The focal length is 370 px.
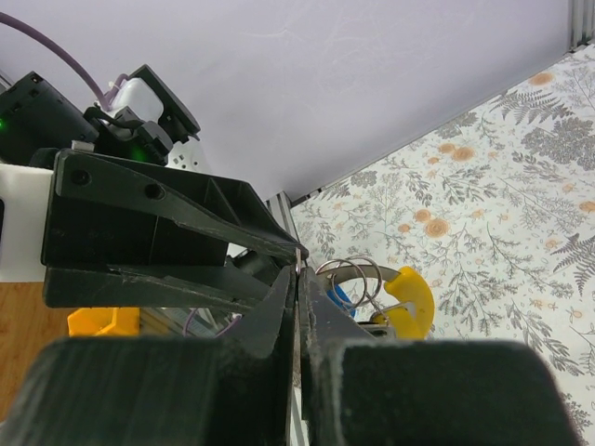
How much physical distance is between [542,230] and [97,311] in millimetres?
876

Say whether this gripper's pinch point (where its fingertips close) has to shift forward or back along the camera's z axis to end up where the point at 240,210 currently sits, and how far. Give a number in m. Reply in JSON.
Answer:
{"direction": "forward", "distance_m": 0.066}

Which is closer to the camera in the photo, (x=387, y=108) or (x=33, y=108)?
(x=33, y=108)

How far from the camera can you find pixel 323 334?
0.257 feet

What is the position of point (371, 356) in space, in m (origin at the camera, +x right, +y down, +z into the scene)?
(0.006, 0.012, 0.033)

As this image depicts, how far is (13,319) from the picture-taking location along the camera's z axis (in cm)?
178.7

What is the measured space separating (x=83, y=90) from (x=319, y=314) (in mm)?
735

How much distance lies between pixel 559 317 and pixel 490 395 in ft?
1.69

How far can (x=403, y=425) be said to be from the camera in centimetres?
3.0

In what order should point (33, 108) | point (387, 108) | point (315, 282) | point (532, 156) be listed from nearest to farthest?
point (315, 282)
point (33, 108)
point (532, 156)
point (387, 108)

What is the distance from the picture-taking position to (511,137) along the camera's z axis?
658 mm

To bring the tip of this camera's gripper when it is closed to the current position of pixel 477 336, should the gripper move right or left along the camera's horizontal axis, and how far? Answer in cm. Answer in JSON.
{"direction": "right", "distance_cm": 23.0}

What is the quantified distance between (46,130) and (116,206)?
8.9 cm

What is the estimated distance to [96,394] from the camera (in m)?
0.03

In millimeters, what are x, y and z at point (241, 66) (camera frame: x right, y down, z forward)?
(-113, -305, 686)

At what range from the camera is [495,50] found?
0.76 metres

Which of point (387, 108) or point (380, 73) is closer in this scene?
point (380, 73)

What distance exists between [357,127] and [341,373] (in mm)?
823

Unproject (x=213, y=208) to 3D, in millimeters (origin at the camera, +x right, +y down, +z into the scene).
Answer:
(-50, -11, 208)

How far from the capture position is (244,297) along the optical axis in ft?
0.60

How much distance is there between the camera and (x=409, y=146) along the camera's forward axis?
775 millimetres

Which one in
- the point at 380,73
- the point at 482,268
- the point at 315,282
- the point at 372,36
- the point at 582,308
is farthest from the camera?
the point at 380,73

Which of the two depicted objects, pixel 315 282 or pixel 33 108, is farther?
pixel 33 108

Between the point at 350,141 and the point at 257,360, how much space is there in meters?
0.82

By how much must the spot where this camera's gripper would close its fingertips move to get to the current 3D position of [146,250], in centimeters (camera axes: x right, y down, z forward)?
(-8.6, -0.6, 5.5)

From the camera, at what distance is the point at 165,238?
0.684 feet

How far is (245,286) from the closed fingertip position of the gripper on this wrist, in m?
0.06
